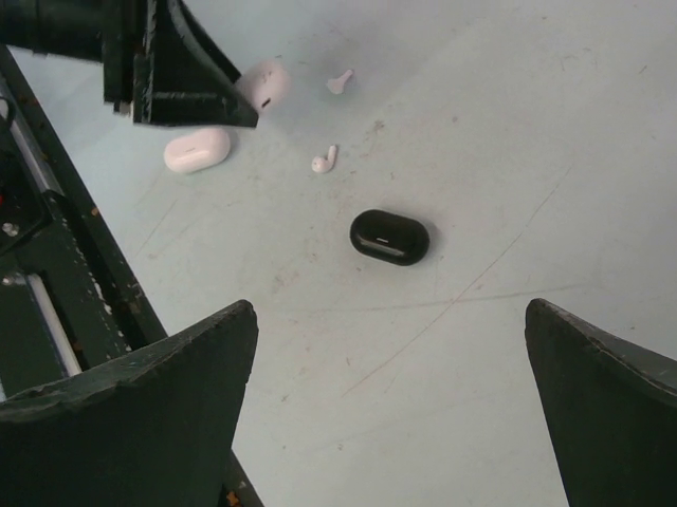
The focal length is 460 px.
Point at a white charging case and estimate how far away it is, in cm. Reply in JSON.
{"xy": [198, 150], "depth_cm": 43.4}
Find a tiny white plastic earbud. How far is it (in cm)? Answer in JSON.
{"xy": [335, 83], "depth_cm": 43.8}
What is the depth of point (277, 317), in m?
0.384
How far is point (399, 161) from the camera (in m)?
0.410
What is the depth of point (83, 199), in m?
0.483
